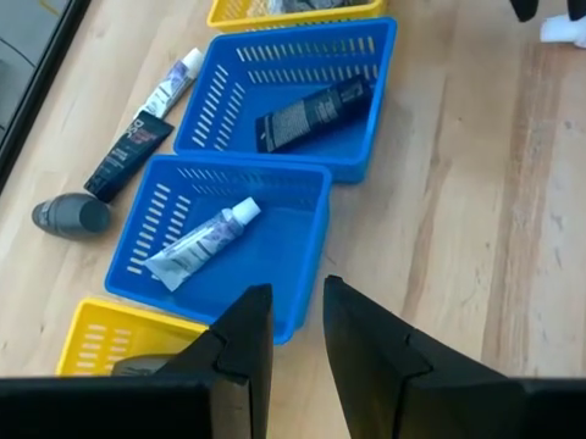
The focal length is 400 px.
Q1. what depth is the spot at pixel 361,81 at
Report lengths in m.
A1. 0.30 m

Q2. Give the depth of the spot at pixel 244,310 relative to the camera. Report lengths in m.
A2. 0.08 m

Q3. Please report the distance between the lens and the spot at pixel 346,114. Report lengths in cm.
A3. 31 cm

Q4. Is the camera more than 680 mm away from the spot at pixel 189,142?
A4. no

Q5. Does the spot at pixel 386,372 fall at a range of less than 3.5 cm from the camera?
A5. no

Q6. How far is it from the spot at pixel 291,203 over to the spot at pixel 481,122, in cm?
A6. 14 cm

